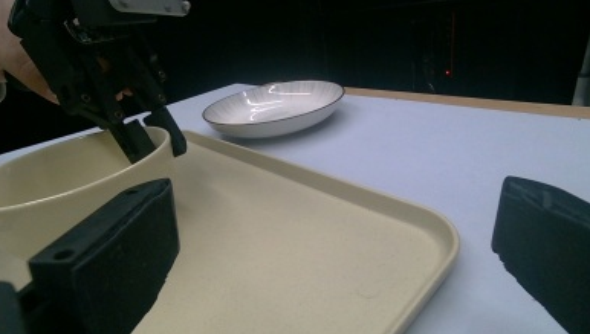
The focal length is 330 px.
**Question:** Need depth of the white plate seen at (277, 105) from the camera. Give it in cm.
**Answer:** Approx. 48.0 cm.

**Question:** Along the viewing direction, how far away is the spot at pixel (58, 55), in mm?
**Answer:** Approx. 217 mm.

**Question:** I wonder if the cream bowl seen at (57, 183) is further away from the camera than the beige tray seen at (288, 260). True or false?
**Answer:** True.

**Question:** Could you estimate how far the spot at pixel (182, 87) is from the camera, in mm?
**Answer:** Approx. 921 mm.

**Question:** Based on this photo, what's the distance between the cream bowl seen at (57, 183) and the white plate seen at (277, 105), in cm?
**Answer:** Approx. 29.0 cm.

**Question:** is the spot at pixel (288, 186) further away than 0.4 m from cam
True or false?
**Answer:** False.

